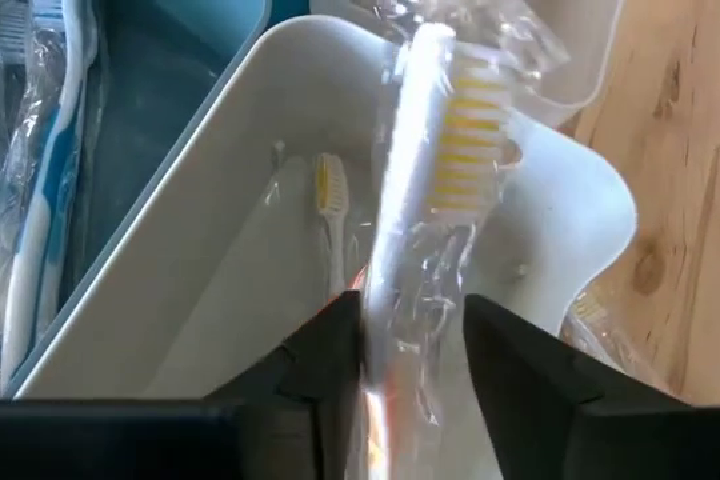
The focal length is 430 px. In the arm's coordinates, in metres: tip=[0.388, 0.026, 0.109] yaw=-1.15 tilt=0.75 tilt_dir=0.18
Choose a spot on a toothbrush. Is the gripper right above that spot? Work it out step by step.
Toothbrush: at (331, 179)
Going straight down, the gripper lands at: (413, 318)
Gap right in the picture ≈ -0.015 m
Gap up in the picture ≈ 0.078 m
Picture right, in the arm's axes = (cos(yaw), sin(yaw)) = (cos(-1.15), sin(-1.15)) = (0.408, -0.913)
Picture up, in the arm's axes = (-sin(yaw), cos(yaw)) = (0.913, 0.408)
Move = gap right × picture right + gap up × picture up = -0.015 × (0.408, -0.913) + 0.078 × (0.913, 0.408) = (0.065, 0.046) m
New position = tip + move = (0.388, 0.026) + (0.065, 0.046) = (0.453, 0.072) m
Distance to move = √(0.065² + 0.046²) = 0.080 m
Lined up (within 0.02 m)? 0.080 ≥ 0.02, so no
